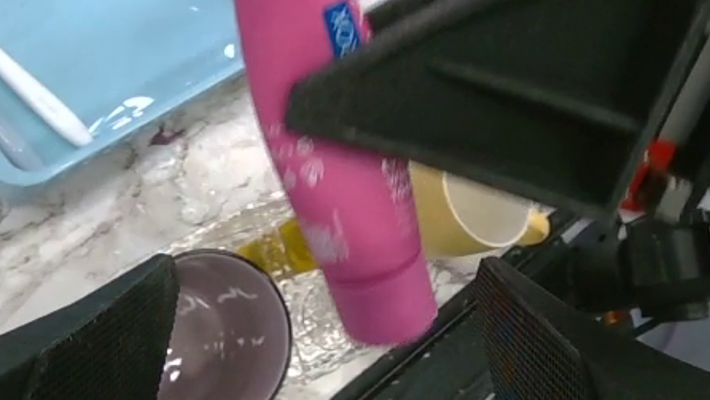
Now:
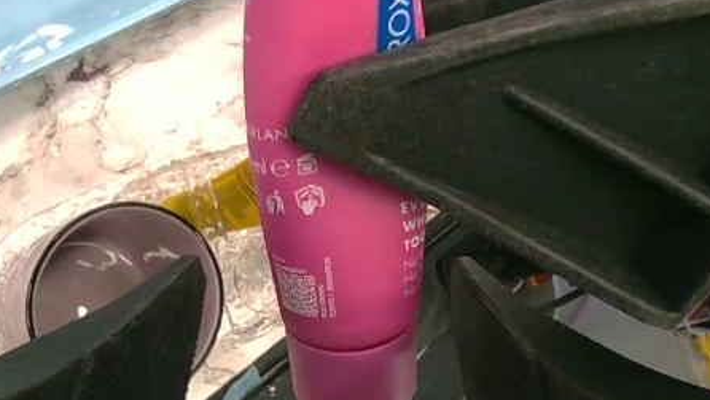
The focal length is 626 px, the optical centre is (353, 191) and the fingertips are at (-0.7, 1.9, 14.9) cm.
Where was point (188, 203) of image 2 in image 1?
[258, 249]
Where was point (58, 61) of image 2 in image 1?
[141, 127]
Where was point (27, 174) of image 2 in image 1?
[117, 230]
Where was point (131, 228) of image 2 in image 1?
[207, 274]
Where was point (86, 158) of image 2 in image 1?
[168, 213]
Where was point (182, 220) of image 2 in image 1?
[252, 265]
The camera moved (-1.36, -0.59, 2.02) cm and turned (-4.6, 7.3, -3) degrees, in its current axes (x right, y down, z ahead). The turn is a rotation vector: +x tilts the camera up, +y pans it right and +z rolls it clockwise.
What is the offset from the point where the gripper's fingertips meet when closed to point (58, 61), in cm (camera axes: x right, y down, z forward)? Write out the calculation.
Same point in image 1: (141, 127)
Lens distortion: small, but the parallax is too slight for a reliable depth
Estimated depth ≈ 27.5 cm
Right of the camera ≈ -13.1 cm
Down from the camera ≈ -5.8 cm
Offset = (right, down, depth) − fingertips = (-13.1, -5.8, 27.5) − (-0.7, 1.9, 14.9) = (-12.4, -7.7, 12.6) cm
Between the fingers? no
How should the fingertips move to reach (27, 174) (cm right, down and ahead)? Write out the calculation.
Same point in image 1: (117, 230)
Lens distortion: small
Without the rotation = (117, 230) rotated by (4.6, -7.3, 3) degrees = (21, 165)
Parallax in y = 165 − 174 = -9 px, too small to triangulate
Estimated depth ≈ 33.9 cm
Right of the camera = (x − centre x) × depth / focal length = (27 − 353) × 33.9 / 626 = -17.7 cm
Down from the camera = (y − centre y) × depth / focal length = (174 − 191) × 33.9 / 626 = -0.9 cm
Offset = (right, down, depth) − fingertips = (-17.7, -0.9, 33.9) − (-0.7, 1.9, 14.9) = (-17.0, -2.8, 19.0) cm
Between the fingers? no
